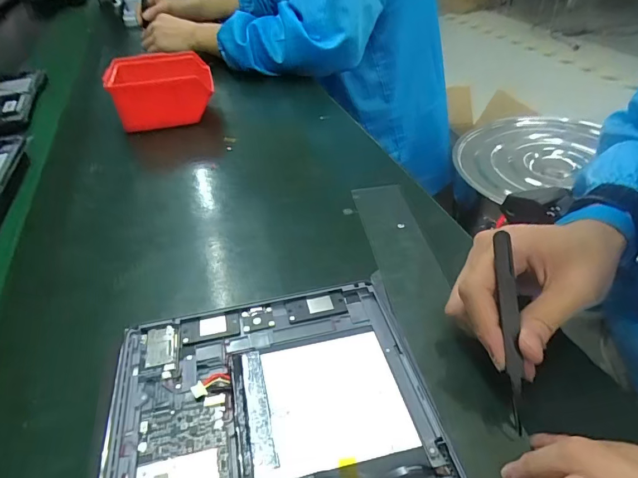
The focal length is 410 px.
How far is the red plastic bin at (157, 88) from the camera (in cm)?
60.3
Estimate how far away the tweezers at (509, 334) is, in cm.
23.4
